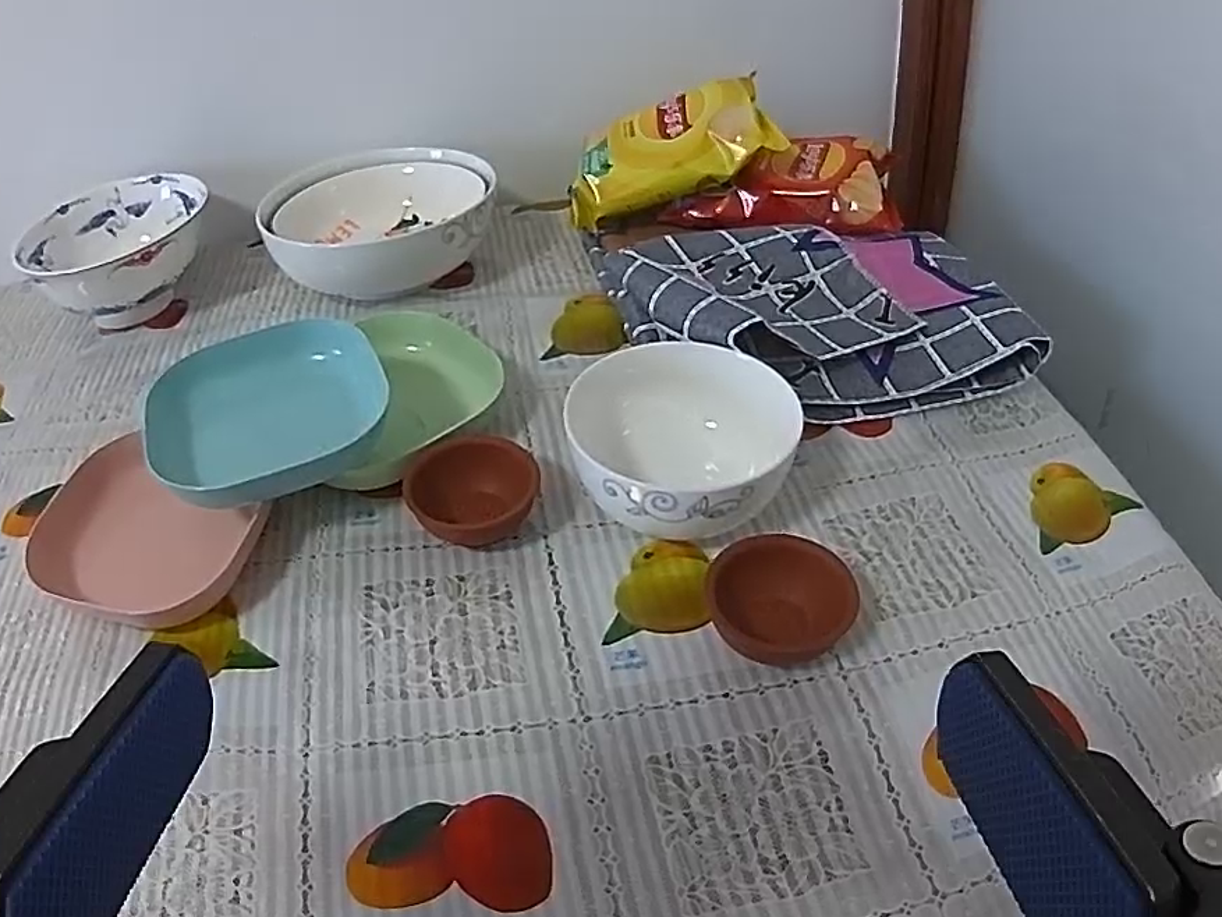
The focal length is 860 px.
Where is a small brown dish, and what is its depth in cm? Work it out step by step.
Pixel: (779, 594)
Edge pixels: (709, 600), (859, 600)
Span in the image = 859 − 709 = 150 px
Physical span ≈ 7.0 cm
Distance = focal length × physical span / span in the image = 860 × 7.0 / 150 = 40.1 cm
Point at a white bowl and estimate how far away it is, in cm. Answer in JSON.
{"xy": [679, 431], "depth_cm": 48.7}
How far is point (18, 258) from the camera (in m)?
0.60
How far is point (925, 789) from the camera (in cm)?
32.4
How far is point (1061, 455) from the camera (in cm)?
48.3
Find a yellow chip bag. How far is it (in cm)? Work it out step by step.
Pixel: (701, 135)
Edge pixels: (569, 194), (762, 113)
Span in the image = √((762 − 569)² + (194 − 113)²) = 209 px
Physical span ≈ 17.0 cm
Distance = focal length × physical span / span in the image = 860 × 17.0 / 209 = 70.0 cm
